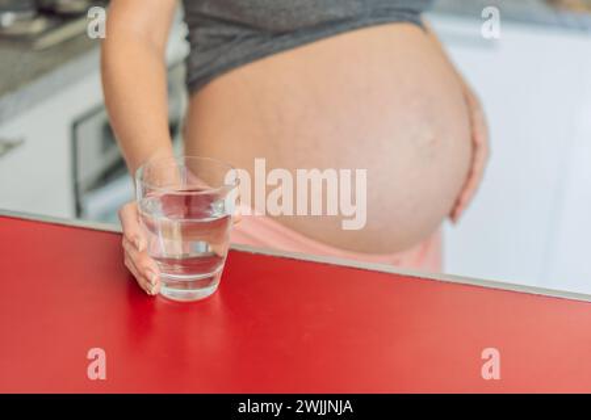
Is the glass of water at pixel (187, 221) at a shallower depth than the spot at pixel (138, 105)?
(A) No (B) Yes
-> B
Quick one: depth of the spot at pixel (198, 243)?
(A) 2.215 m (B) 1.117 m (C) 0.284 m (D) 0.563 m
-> B
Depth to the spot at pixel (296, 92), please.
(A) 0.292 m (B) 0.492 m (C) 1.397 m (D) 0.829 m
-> C
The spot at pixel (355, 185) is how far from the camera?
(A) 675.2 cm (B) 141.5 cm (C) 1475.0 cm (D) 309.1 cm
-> B
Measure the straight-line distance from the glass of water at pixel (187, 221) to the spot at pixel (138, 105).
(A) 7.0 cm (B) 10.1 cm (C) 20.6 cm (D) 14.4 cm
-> C
